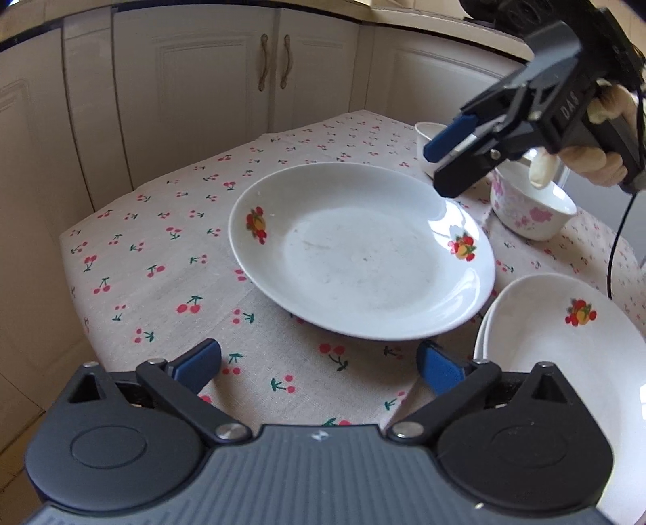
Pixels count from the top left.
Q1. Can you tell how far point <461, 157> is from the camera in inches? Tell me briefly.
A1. It's 5.3in away.

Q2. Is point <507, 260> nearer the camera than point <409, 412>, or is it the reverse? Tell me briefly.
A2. It looks like point <409, 412> is nearer.

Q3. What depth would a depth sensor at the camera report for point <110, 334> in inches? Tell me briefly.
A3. Depth: 5.8in.

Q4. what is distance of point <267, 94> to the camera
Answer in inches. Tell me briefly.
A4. It's roughly 24.5in from the lens.

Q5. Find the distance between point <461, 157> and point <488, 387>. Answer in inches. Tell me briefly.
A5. I get 4.4in.

